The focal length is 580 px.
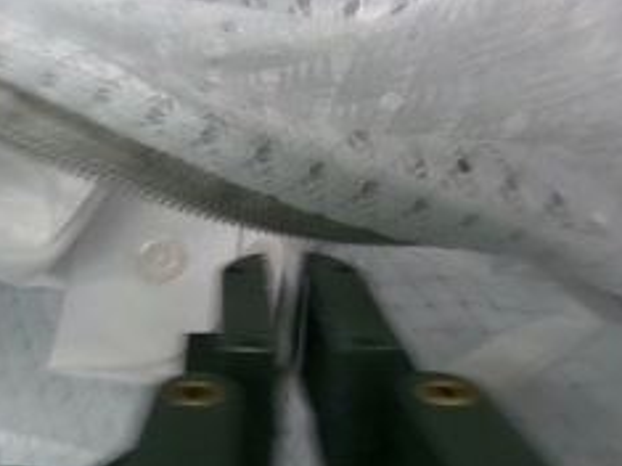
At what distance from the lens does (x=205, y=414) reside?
0.063 metres

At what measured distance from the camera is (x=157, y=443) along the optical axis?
58 millimetres

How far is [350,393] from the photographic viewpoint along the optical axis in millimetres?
75

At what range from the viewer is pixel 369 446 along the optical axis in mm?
76

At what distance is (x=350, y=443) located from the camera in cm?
7.6

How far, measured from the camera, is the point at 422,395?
70 mm

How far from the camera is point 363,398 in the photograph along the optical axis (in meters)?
0.075

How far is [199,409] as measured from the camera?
0.211ft
